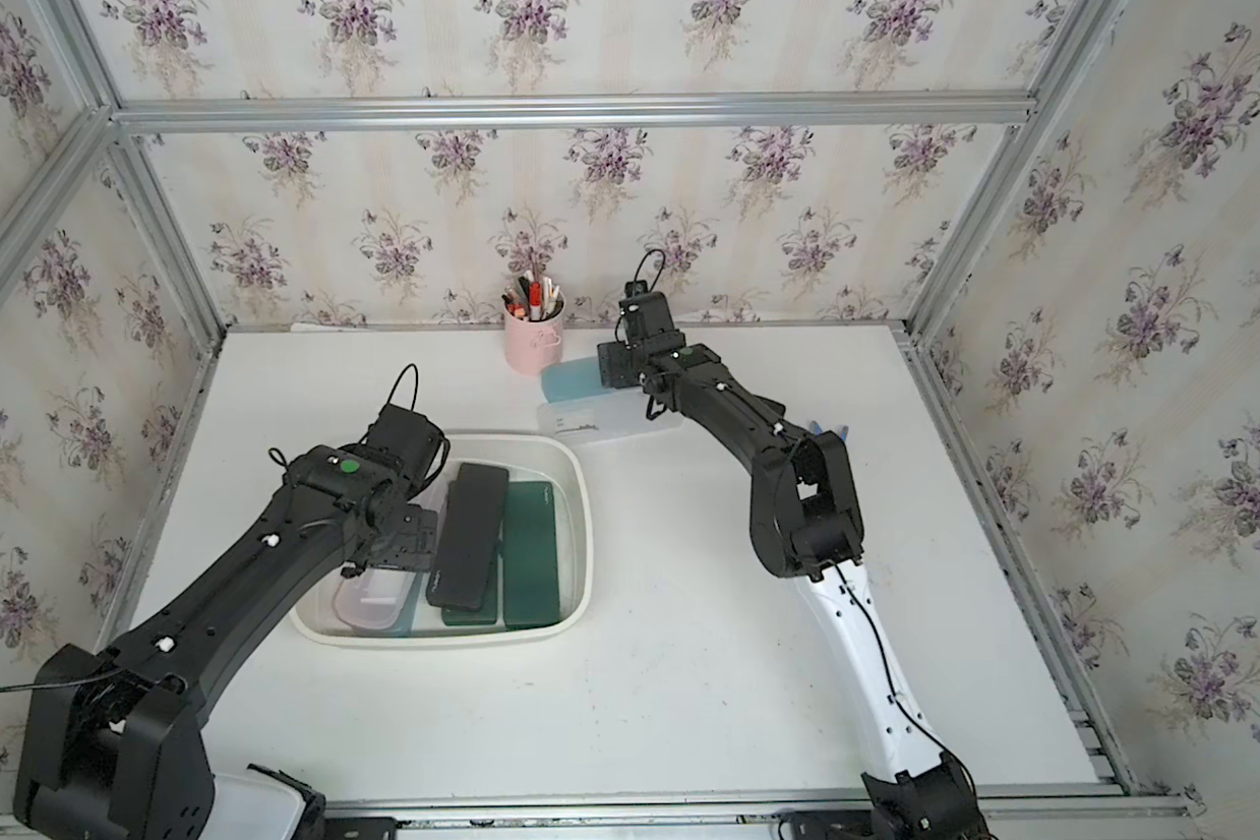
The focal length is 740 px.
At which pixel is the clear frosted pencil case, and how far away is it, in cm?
(368, 601), 87.0 cm
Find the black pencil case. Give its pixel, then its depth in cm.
(469, 526), 96.1 cm
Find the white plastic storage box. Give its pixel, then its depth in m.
(512, 513), 0.993 m
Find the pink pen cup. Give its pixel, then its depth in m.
(531, 346), 1.116 m
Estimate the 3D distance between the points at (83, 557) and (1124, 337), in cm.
128.6
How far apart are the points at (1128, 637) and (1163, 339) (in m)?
0.35
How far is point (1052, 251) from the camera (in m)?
0.98
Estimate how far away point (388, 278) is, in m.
1.20
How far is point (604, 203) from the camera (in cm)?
111.0
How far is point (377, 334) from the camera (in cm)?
124.2
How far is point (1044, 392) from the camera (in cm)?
100.2
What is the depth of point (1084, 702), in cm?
89.7
